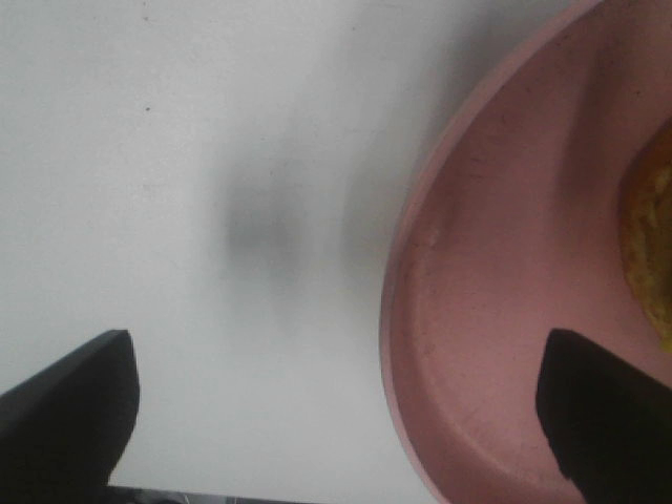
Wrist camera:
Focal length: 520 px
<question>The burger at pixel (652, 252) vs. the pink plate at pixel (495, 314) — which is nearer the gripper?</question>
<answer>Go with the pink plate.</answer>
